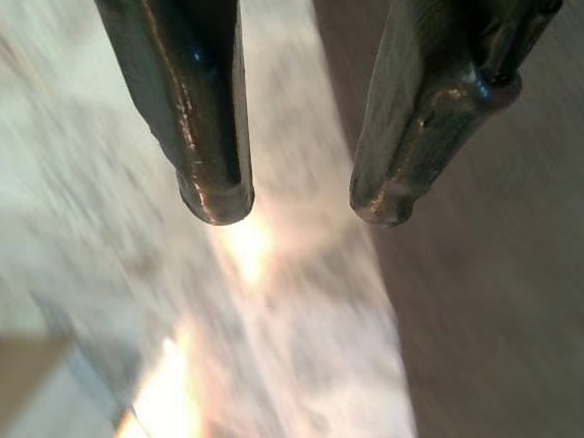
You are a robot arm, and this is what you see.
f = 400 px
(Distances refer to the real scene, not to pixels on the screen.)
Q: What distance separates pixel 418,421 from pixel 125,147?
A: Looks like 78.7 centimeters.
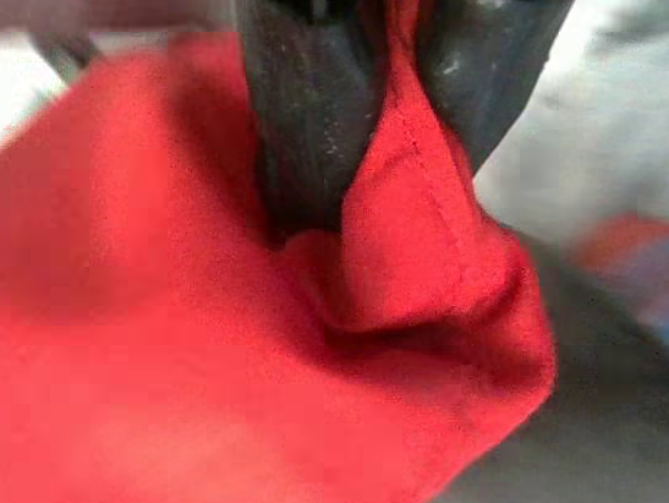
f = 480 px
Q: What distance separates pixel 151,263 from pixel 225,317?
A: Looks like 1.3 centimeters.
